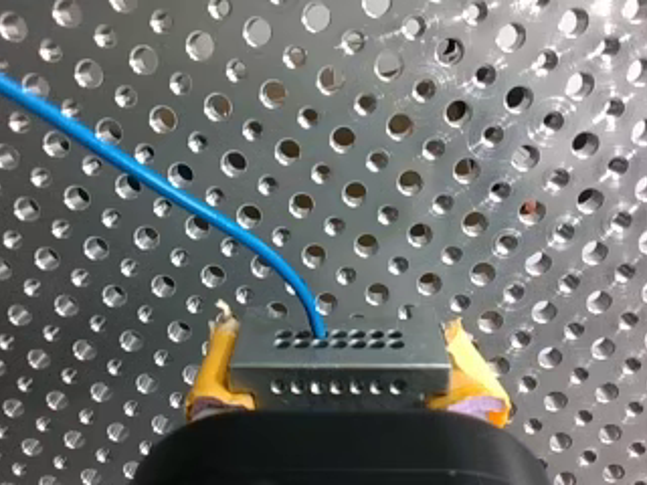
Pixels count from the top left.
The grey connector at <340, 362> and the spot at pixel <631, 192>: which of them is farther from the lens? The spot at pixel <631, 192> is farther.
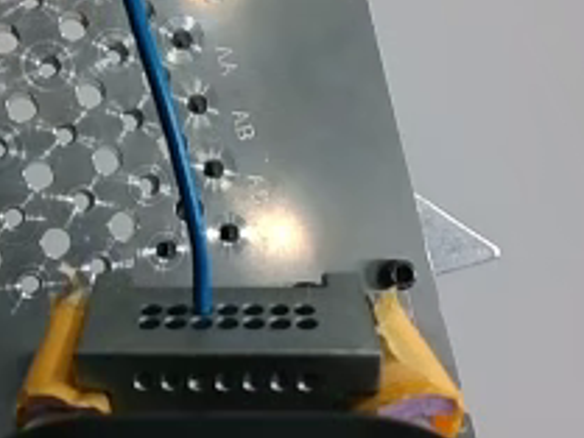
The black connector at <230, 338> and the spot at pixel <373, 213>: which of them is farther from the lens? The spot at pixel <373, 213> is farther.
